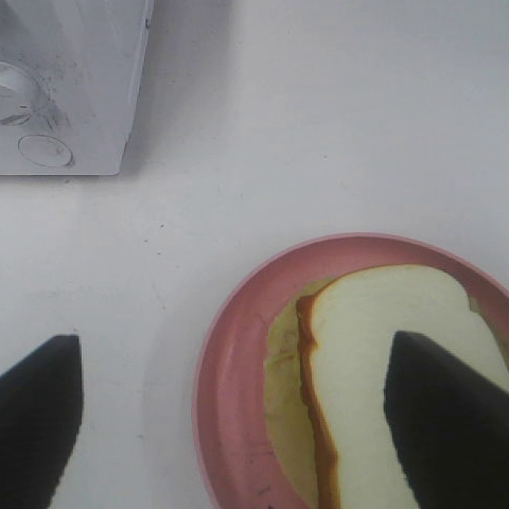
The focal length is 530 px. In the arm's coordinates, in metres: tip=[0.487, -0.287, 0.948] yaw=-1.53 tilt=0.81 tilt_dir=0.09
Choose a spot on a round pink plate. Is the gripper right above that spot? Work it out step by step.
Round pink plate: at (245, 477)
Where the gripper would land: (241, 441)
Offset right in the picture ≈ 0.002 m
Offset up in the picture ≈ -0.019 m
Picture right, in the arm's axes = (cos(yaw), sin(yaw)) = (cos(-1.53), sin(-1.53)) = (0.041, -0.999)
Picture up, in the arm's axes = (-sin(yaw), cos(yaw)) = (0.999, 0.041)
Move = offset right · picture right + offset up · picture up = 0.002 · (0.041, -0.999) + (-0.019) · (0.999, 0.041) = (-0.019, -0.003) m
New position = tip + move = (0.487, -0.287) + (-0.019, -0.003) = (0.468, -0.290) m
Distance to move = √((-0.019)² + (-0.003)²) = 0.019 m
Lined up (within 0.02 m)? 0.019 < 0.02, so yes
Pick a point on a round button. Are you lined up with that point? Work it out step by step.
Round button: at (41, 148)
Where the gripper would land: (241, 441)
Offset right in the picture ≈ -0.136 m
Offset up in the picture ≈ 0.189 m
Picture right, in the arm's axes = (cos(yaw), sin(yaw)) = (cos(-1.53), sin(-1.53)) = (0.041, -0.999)
Picture up, in the arm's axes = (-sin(yaw), cos(yaw)) = (0.999, 0.041)
Move = offset right · picture right + offset up · picture up = -0.136 · (0.041, -0.999) + 0.189 · (0.999, 0.041) = (0.183, 0.144) m
New position = tip + move = (0.487, -0.287) + (0.183, 0.144) = (0.670, -0.143) m
Distance to move = √(0.183² + 0.144²) = 0.233 m
Lined up (within 0.02 m)? 0.233 ≥ 0.02, so no
